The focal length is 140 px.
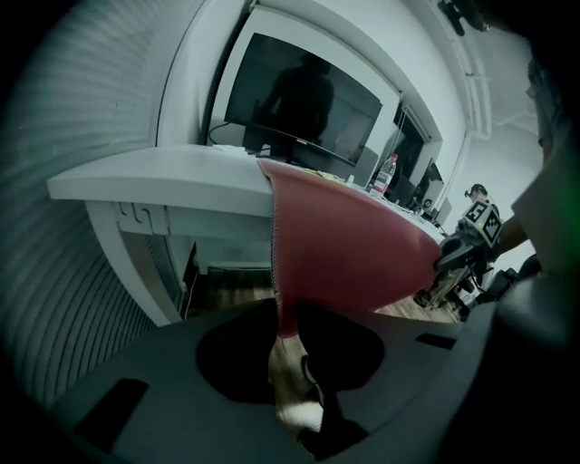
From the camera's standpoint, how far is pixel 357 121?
484 mm

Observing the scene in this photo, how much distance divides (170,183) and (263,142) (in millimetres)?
597

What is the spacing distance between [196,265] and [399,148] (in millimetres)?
2307

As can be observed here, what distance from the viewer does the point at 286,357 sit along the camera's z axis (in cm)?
54.2

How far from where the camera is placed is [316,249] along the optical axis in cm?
10.7

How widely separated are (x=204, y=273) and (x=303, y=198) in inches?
40.50

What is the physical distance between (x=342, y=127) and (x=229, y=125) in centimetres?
57.7

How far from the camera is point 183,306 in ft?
1.969

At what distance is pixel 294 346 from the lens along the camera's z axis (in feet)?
1.956

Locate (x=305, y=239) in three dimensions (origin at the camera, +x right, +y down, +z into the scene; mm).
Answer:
(13, 6, 108)

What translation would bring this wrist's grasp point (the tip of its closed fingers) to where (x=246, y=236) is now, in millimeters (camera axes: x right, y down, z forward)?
(-54, -49, 32)

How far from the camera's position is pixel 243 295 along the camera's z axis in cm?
81.8

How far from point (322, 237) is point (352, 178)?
33.49 inches

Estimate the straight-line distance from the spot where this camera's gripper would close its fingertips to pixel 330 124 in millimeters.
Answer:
647

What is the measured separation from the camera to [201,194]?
3.77 inches

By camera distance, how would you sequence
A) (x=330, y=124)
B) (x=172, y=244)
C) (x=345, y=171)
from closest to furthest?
1. (x=330, y=124)
2. (x=172, y=244)
3. (x=345, y=171)

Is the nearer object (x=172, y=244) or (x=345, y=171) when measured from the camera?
(x=172, y=244)

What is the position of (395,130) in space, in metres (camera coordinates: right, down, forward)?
(1.106, -1.058, 1.024)

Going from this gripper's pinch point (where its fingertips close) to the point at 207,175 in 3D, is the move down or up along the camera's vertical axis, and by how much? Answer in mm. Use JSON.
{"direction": "up", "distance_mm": 106}

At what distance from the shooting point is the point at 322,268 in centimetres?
10.6

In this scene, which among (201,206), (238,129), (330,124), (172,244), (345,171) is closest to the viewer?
(201,206)

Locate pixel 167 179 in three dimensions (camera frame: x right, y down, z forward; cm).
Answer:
(-9.5, -4.0, 8.1)

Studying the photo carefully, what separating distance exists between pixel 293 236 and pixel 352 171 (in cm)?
86.0

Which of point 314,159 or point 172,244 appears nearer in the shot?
point 172,244

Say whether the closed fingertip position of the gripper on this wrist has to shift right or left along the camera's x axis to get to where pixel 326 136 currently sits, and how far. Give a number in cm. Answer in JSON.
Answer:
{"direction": "right", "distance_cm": 15.0}

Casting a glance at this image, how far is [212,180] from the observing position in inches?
3.98

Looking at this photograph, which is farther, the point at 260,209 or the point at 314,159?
the point at 314,159
